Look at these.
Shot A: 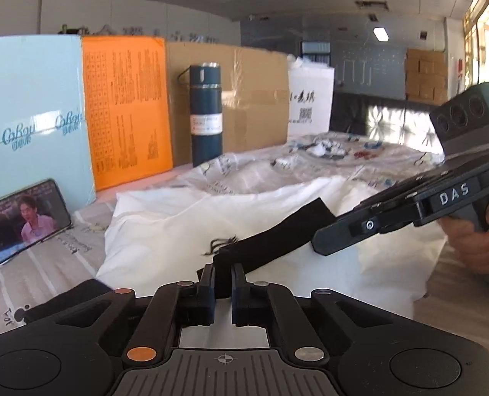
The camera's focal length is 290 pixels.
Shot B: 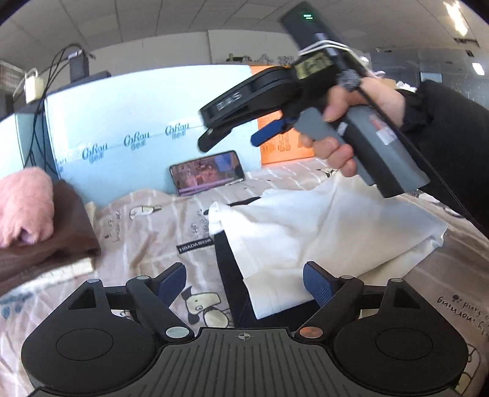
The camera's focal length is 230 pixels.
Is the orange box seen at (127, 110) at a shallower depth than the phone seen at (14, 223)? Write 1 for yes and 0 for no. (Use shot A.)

0

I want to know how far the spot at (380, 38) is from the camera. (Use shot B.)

Roughly 320.1 cm.

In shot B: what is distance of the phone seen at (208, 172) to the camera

Estimated at 49.4 cm.

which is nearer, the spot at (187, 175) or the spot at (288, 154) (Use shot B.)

The spot at (187, 175) is nearer the lens.

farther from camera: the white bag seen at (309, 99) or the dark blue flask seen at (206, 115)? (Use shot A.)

The white bag is more distant.

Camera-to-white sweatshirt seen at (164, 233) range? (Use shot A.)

I'd say 29.1 cm.

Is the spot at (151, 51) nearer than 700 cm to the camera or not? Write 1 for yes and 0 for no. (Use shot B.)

1

